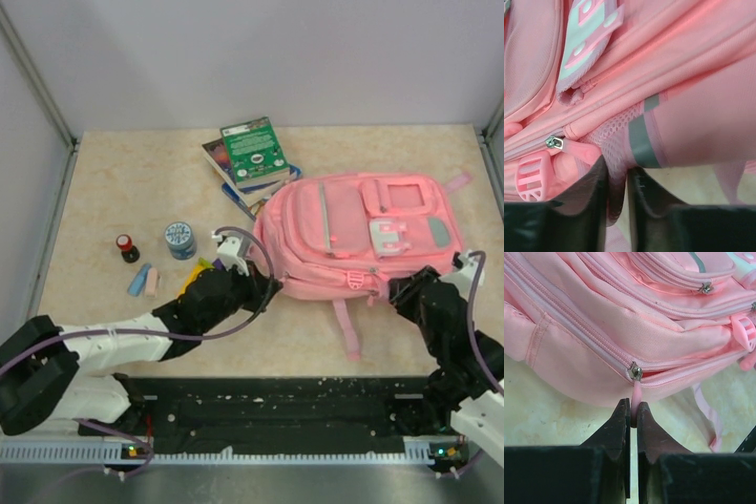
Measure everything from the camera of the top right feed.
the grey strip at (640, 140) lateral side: right
